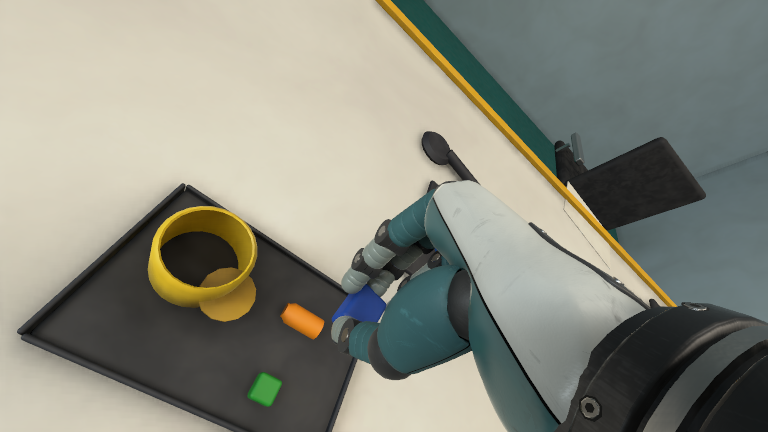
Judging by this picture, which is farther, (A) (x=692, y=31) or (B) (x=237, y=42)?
(A) (x=692, y=31)

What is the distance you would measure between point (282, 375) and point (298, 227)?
0.473 feet

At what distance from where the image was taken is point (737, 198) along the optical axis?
2938 millimetres

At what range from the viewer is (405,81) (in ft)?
1.973

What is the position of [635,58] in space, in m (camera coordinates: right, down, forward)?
(2.241, -1.403, 2.788)

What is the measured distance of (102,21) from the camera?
0.993ft

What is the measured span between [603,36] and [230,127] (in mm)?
3516

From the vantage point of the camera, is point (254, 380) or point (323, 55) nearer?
point (254, 380)

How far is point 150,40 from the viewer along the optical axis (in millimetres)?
324

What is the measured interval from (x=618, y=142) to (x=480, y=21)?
6.399 ft

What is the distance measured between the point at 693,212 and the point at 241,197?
14.232 feet

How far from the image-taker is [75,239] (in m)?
0.228

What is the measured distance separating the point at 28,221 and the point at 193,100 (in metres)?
0.172

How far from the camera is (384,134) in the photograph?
1.629ft

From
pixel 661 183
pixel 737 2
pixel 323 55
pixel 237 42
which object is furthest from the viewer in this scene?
pixel 737 2

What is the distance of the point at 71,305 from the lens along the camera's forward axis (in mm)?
207

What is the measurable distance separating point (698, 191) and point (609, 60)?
1.897m

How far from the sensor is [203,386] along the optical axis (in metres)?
0.231

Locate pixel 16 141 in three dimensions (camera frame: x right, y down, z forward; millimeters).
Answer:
(-271, -55, 230)

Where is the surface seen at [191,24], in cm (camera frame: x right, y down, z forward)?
(-22.3, -22.2, 36.2)

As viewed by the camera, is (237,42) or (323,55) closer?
(237,42)

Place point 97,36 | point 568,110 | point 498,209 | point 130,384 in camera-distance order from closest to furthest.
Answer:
1. point 498,209
2. point 130,384
3. point 97,36
4. point 568,110

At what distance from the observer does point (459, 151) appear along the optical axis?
2.029 ft
